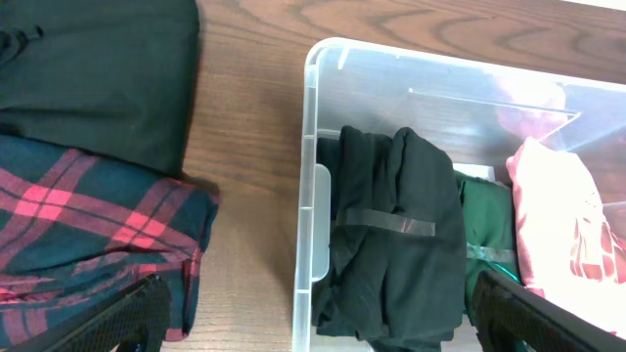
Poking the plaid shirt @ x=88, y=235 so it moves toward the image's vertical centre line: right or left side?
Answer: left
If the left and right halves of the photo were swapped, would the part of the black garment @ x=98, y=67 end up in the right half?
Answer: yes
